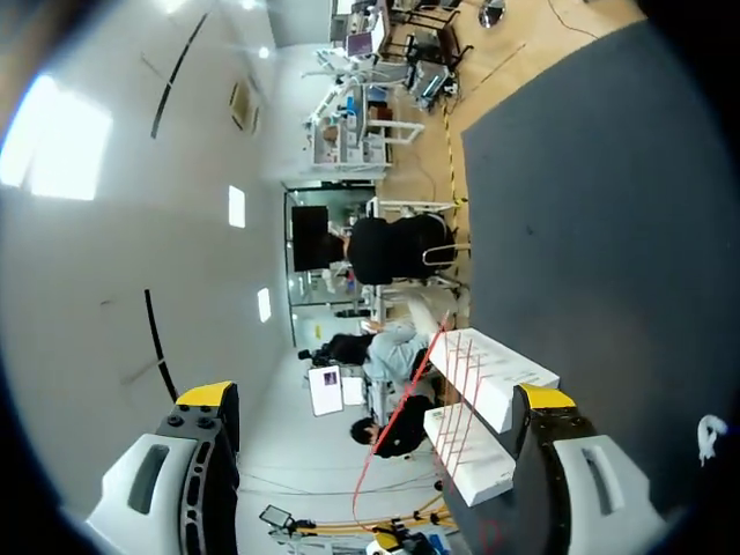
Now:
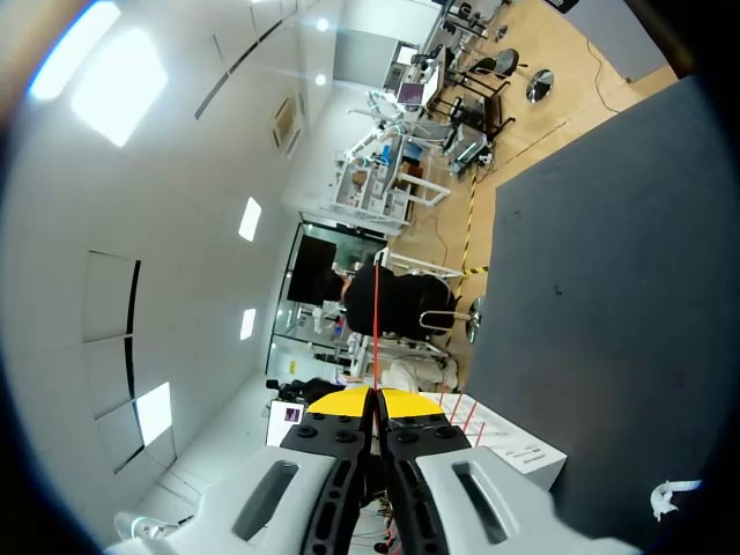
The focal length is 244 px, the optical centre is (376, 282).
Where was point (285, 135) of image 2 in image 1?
[245, 117]
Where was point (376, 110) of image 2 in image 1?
[329, 66]
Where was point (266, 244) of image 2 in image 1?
[259, 223]
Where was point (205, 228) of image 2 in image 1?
[197, 232]
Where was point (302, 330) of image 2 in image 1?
[317, 293]
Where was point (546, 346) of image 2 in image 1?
[527, 280]
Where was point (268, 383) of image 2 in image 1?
[300, 354]
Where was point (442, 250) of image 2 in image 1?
[430, 184]
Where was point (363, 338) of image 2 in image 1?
[376, 288]
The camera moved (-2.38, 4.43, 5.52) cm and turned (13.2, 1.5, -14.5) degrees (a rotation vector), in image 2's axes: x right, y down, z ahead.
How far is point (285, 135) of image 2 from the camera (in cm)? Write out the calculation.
In image 1: (245, 117)
Lens distortion: too large to triangulate
Estimated depth ~ 335.5 cm
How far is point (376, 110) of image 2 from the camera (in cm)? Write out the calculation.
In image 1: (329, 66)
Lens distortion: too large to triangulate
Estimated depth ~ 252.4 cm
